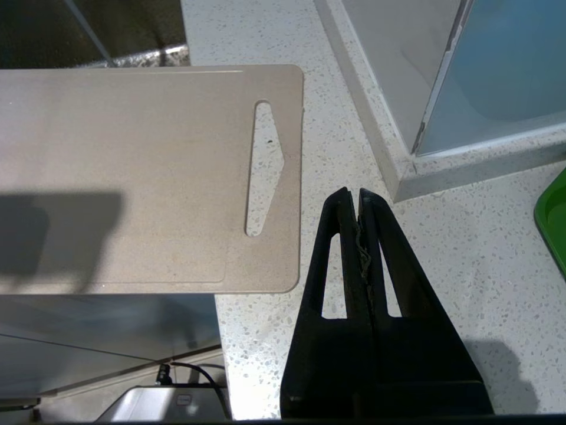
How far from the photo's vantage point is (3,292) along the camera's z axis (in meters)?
0.33

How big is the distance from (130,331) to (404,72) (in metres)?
0.66

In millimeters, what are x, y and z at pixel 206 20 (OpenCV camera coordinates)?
(-93, -235, 476)

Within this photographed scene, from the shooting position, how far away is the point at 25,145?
0.40m

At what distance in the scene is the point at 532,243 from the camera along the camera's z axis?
312 millimetres

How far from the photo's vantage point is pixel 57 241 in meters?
0.35

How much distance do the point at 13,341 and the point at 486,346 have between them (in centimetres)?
68.1

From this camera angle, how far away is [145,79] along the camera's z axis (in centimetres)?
43.0

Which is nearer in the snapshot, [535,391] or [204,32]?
[535,391]

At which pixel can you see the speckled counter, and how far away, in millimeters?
[472, 266], 310 millimeters

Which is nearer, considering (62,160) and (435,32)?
(435,32)

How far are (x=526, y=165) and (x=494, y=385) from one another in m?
0.20

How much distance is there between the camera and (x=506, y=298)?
0.968 ft

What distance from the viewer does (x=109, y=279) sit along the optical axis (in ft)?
1.09

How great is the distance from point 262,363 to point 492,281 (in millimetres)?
201

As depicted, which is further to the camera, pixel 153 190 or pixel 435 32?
pixel 153 190

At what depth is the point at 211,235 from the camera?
345mm

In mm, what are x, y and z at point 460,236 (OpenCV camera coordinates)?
(158, 22, 322)

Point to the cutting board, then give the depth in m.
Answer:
(117, 176), 0.378 m
